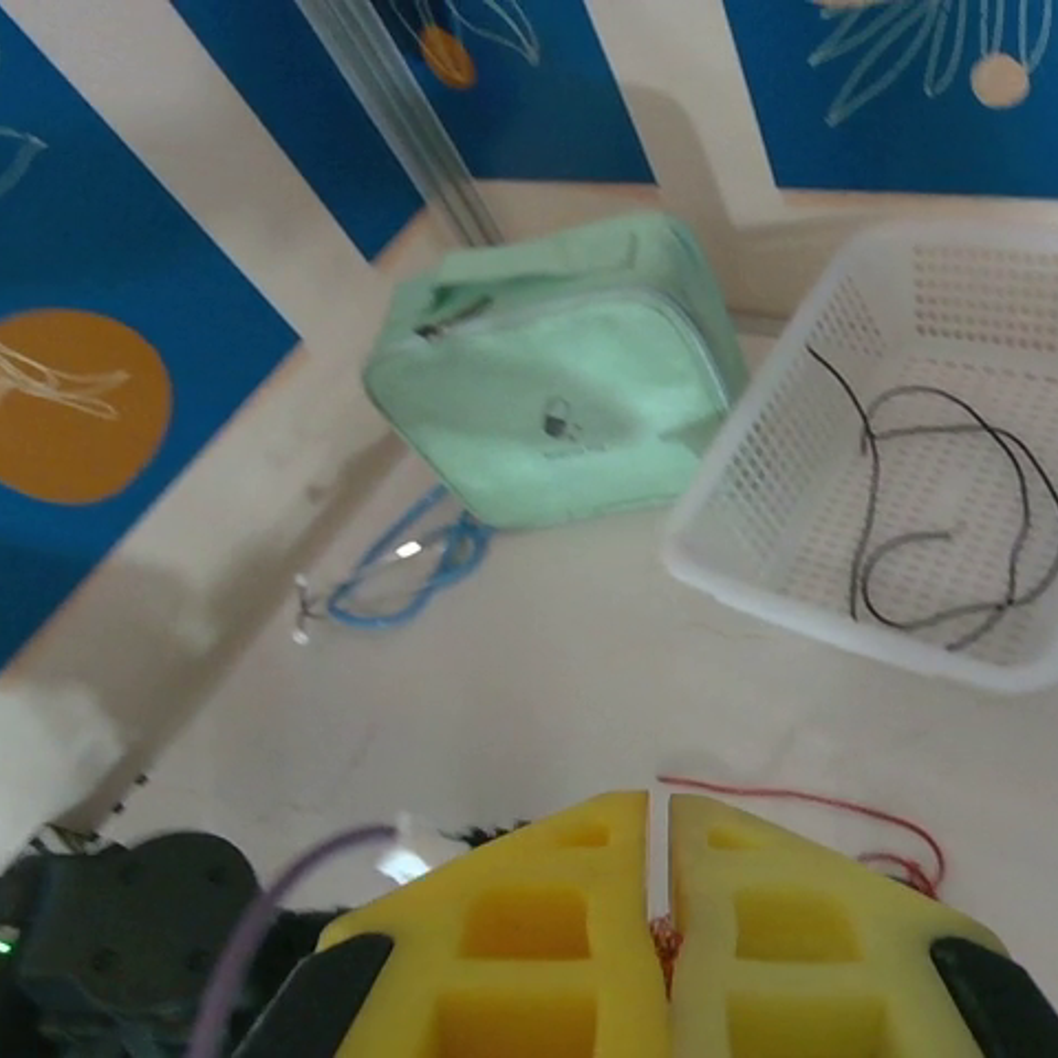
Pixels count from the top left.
**Before I do anything, I need to know how wide the mint-green pouch is.**
26.4 centimeters.

**Length of the straight line joining the white perforated basket at (1054,329) and the mint-green pouch at (563,373)?**
36.9 centimeters.

**camera to the mint-green pouch distance pls**
61.1 centimeters.

**What distance separates the white perforated basket at (1054,329) from the camera?**
64.6 centimeters.

